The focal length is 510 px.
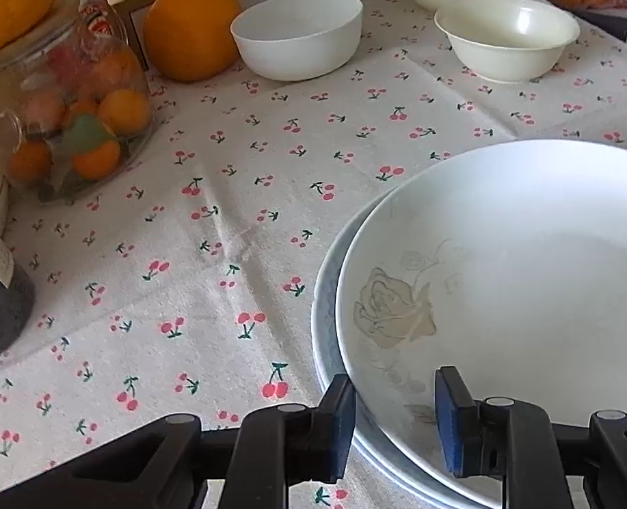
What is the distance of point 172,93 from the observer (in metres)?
0.423

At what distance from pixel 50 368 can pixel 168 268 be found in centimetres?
9.0

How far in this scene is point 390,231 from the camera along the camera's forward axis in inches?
7.79

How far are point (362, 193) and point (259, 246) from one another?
0.068 m

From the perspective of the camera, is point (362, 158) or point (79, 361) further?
point (362, 158)

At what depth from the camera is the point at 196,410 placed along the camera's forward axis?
220 mm

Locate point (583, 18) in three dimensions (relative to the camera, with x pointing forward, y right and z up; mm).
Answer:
(610, 381, 354)

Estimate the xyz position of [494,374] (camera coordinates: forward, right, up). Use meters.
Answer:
(0.169, 0.064, -0.043)

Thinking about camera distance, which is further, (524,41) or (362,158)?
(524,41)

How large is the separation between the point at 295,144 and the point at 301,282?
12.4cm

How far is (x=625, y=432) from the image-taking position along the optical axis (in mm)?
78

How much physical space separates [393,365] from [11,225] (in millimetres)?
331

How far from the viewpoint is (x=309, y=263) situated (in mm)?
269

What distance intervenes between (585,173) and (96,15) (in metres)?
0.407

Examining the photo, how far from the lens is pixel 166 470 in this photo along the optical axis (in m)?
0.077

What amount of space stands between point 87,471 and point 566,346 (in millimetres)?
167

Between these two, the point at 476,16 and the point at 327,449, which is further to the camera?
the point at 476,16

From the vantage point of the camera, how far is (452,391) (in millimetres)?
118

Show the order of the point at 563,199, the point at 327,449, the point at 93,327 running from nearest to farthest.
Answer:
the point at 327,449 → the point at 563,199 → the point at 93,327

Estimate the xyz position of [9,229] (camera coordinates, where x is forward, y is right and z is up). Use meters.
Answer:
(0.348, -0.240, 0.021)

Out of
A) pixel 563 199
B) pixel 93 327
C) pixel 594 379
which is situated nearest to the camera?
pixel 594 379

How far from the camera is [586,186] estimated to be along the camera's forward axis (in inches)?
7.86

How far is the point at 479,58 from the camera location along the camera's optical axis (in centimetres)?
34.0
